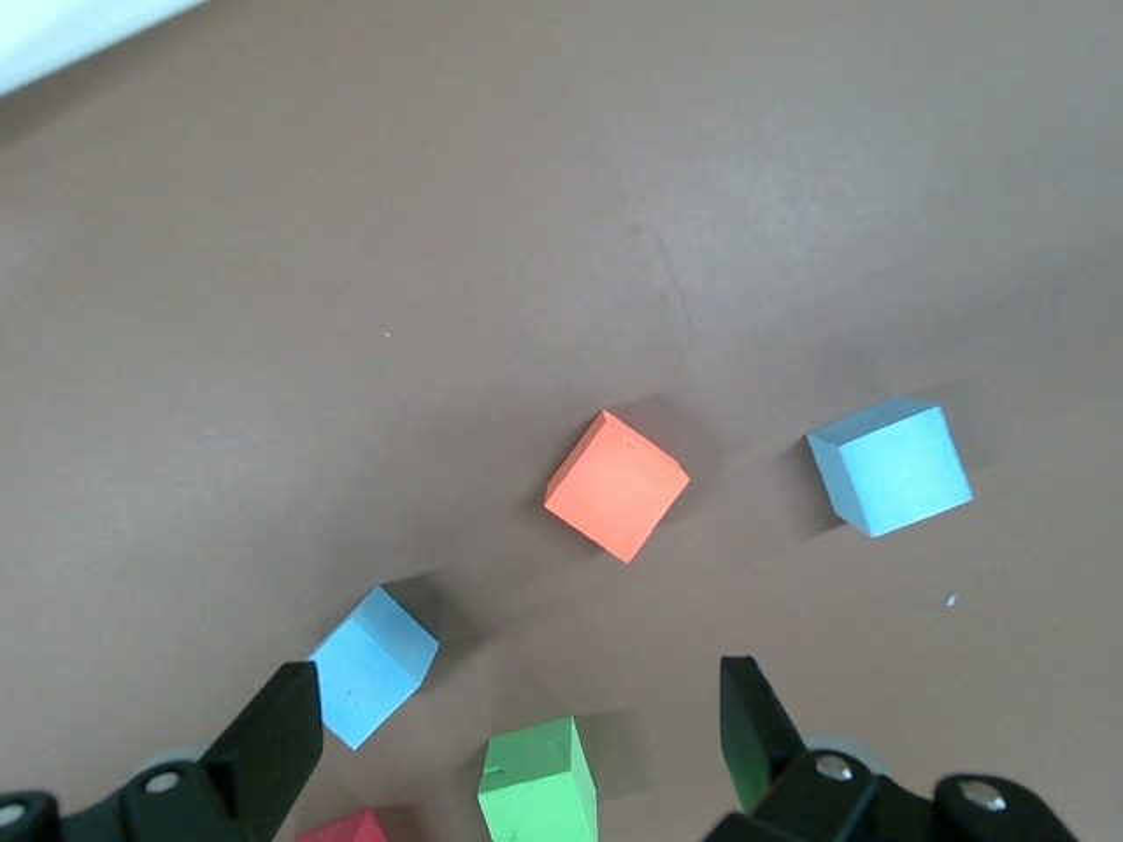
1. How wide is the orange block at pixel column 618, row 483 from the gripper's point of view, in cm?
around 6.2 cm
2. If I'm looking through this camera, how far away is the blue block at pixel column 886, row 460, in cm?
around 38.2 cm
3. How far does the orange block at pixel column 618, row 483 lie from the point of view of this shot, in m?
around 0.386 m
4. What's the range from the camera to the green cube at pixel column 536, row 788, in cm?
around 40.6 cm
